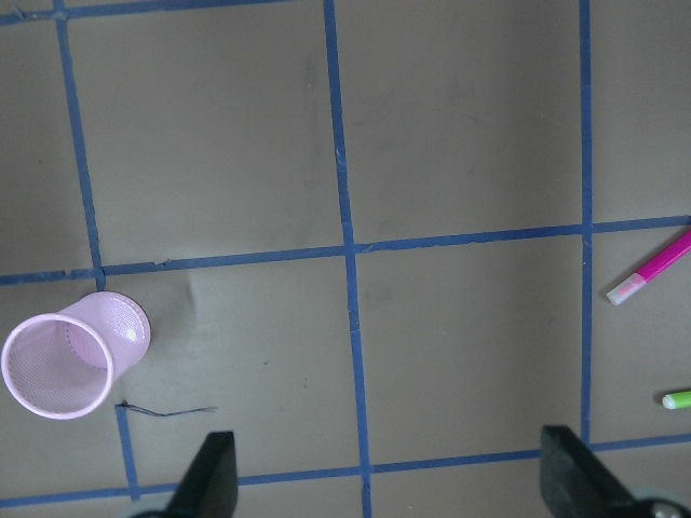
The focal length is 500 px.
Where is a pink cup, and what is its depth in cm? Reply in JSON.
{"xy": [66, 356], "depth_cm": 48.8}
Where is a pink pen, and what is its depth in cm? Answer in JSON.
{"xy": [653, 270], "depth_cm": 49.8}
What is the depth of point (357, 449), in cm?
53.3
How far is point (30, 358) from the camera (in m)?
0.436
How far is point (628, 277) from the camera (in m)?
0.506
